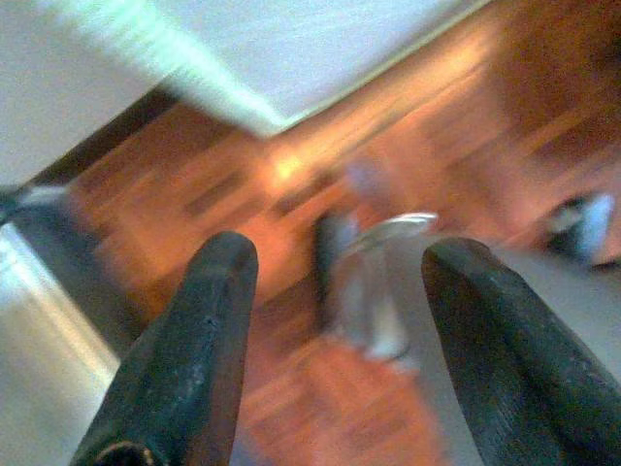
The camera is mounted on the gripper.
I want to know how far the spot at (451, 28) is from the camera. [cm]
60 cm
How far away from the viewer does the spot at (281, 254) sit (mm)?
665 mm
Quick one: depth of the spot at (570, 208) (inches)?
26 in
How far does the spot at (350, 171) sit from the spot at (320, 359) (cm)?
33 cm
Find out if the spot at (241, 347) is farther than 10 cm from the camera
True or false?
false
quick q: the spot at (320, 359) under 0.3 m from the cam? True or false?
false
